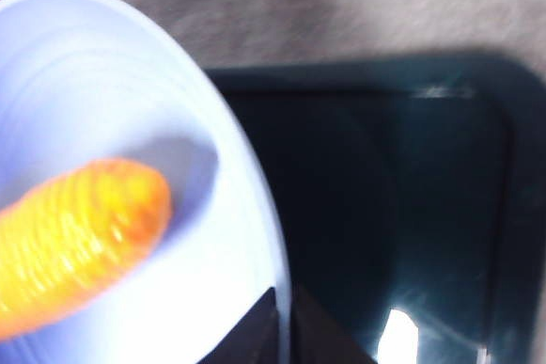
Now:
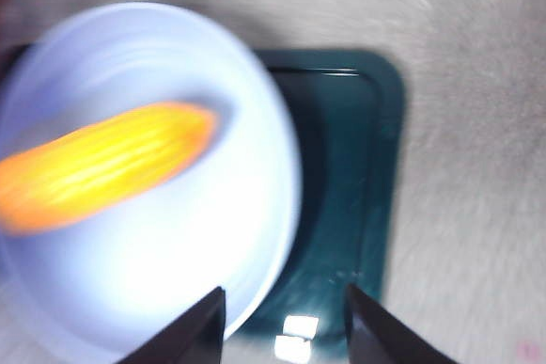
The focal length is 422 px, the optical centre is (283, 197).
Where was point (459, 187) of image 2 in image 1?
out of view
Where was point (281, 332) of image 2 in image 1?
out of view
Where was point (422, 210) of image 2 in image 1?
out of view
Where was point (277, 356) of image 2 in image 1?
out of view
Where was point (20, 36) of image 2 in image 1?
hidden
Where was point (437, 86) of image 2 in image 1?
out of view
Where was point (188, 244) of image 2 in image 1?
hidden
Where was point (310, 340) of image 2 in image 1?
out of view
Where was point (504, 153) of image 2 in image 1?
out of view
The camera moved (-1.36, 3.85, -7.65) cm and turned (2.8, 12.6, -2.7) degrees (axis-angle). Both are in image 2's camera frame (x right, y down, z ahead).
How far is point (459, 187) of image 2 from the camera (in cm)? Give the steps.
Same point in image 1: out of view, so can't triangulate
Estimated depth ≈ 21.1 cm
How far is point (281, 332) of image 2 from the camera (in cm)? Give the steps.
Same point in image 1: out of view, so can't triangulate
Estimated depth ≈ 23.4 cm
